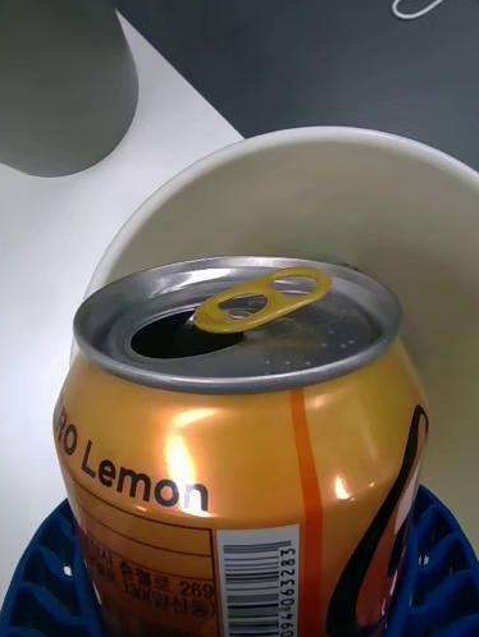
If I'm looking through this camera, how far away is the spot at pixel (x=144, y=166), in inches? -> roughly 18.2 inches
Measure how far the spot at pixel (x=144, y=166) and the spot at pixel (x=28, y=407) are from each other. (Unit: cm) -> roughly 24.2 centimetres
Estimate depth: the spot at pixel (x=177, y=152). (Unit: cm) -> roughly 46.0 centimetres
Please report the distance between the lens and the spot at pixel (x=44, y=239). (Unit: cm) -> roughly 46.5 centimetres
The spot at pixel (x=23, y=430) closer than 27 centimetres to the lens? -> no
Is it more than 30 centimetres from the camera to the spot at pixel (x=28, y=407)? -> yes
